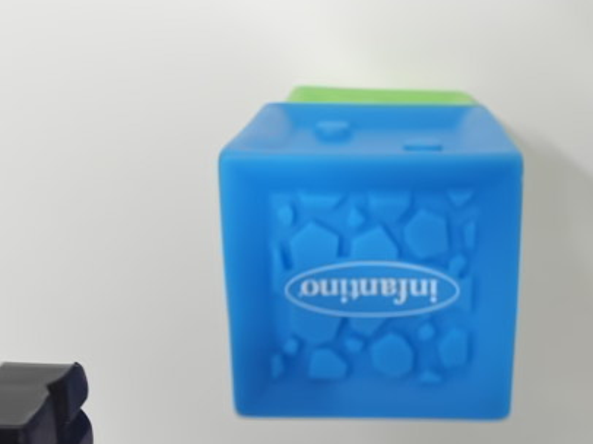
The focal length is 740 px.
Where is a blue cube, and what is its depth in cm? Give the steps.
Position in the image: (374, 216)
Edge pixels: (225, 258), (517, 262)
Span in pixels = sqrt((517 - 225)^2 + (262 - 258)^2) = 292 px
Actual span: about 5.3 cm
Depth = focal length * actual span / span in pixels = 740 * 5.3 / 292 = 13.4 cm
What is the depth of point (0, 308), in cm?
24.6
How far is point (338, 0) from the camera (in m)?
0.22
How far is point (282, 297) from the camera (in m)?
0.14
